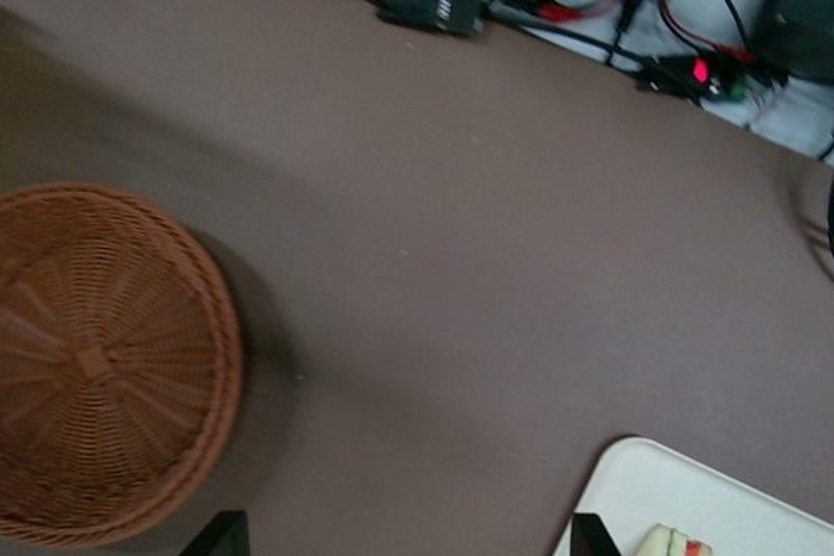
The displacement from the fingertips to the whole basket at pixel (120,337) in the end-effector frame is 11 in left, 0 in up and 12 in forward.
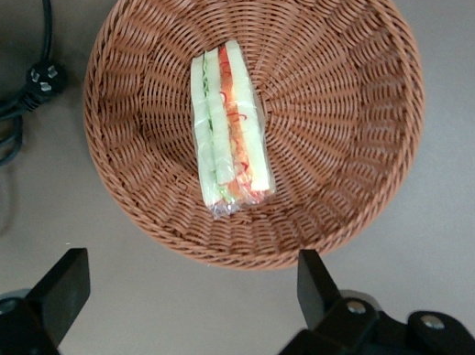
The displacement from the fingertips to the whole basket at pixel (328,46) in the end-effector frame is 4 in right, 4 in up and 7 in forward.
